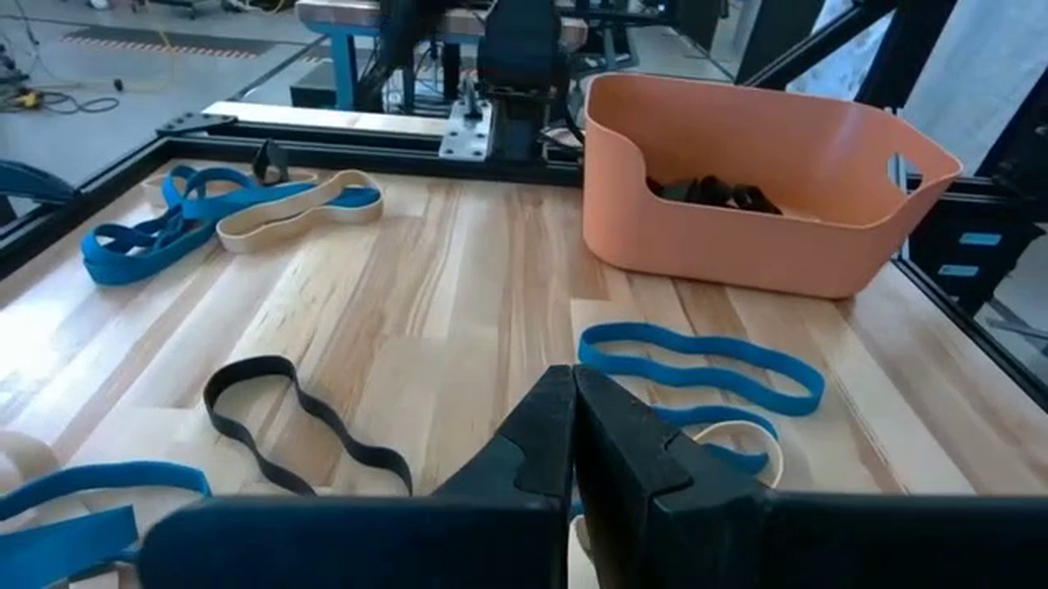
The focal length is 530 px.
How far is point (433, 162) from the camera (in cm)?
56.2
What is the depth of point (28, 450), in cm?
25.4
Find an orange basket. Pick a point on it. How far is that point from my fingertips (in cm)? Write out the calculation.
Where the fingertips would meet: at (576, 391), depth ~ 11.0 cm
Orange basket: at (675, 130), depth ~ 52.6 cm
Forward = object depth - fingertip depth = 52.6 - 11.0 = 41.6 cm
Right of the fingertips ~ 13.7 cm
Down from the fingertips ~ -18.7 cm
Distance = sqrt(forward**2 + right**2 + down**2) = sqrt(41.6**2 + 13.7**2 + (-18.7)**2) = 47.6 cm
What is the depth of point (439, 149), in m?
0.608
